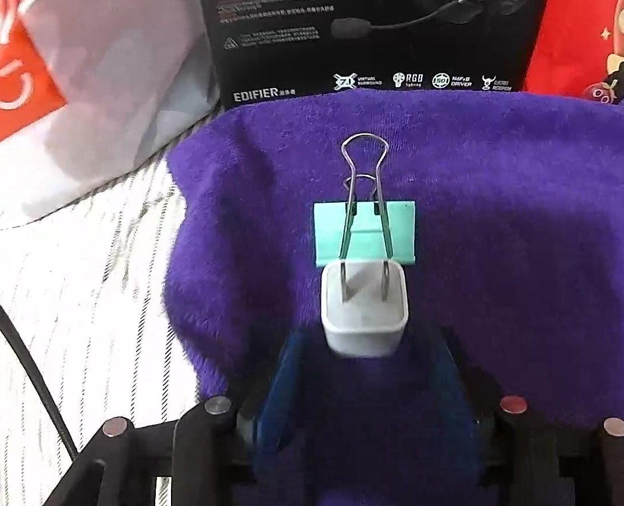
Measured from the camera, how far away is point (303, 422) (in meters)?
0.116

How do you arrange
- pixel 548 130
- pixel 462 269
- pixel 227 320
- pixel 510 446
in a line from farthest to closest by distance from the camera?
pixel 548 130, pixel 462 269, pixel 227 320, pixel 510 446

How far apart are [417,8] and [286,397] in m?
0.201

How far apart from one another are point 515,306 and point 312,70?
172 mm

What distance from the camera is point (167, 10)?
0.495 ft

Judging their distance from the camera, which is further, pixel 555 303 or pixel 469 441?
pixel 555 303

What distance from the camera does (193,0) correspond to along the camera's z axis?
0.159 meters

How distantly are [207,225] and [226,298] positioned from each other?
1.20 inches

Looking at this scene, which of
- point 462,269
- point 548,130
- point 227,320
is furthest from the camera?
point 548,130

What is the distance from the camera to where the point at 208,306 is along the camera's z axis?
0.109 meters

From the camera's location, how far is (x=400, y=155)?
6.80 inches

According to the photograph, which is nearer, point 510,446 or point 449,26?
point 510,446

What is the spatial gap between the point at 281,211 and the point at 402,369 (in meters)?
0.086

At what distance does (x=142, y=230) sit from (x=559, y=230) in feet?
0.719

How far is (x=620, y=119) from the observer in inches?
6.07

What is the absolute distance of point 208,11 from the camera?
0.159 m

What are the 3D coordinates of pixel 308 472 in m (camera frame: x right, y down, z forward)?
(-0.004, 0.074, 0.105)

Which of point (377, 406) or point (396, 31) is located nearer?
point (377, 406)

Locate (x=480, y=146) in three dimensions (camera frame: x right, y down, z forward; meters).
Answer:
(0.090, -0.058, 0.172)

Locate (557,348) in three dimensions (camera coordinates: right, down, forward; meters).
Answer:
(0.099, 0.041, 0.116)

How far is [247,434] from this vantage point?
7.3 centimetres

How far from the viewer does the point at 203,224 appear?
0.129m
